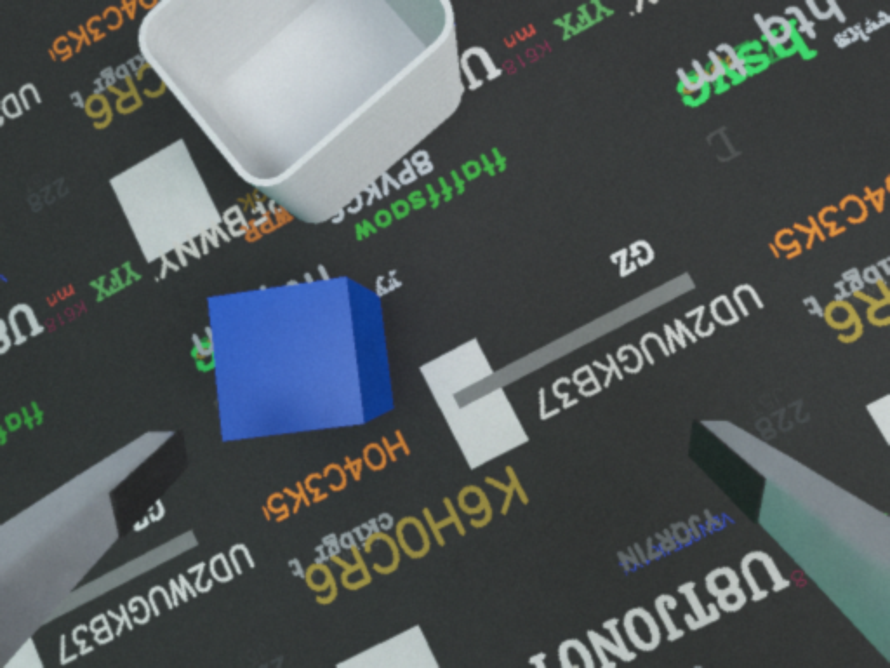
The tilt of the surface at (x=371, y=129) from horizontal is 90 degrees.
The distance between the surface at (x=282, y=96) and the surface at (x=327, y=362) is 10.8 centimeters.
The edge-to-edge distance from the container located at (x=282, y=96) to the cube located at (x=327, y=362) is 2.9 centimeters.
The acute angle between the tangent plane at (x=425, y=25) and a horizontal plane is 90 degrees.
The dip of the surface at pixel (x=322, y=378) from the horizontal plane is 0 degrees.
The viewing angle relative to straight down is 6 degrees.
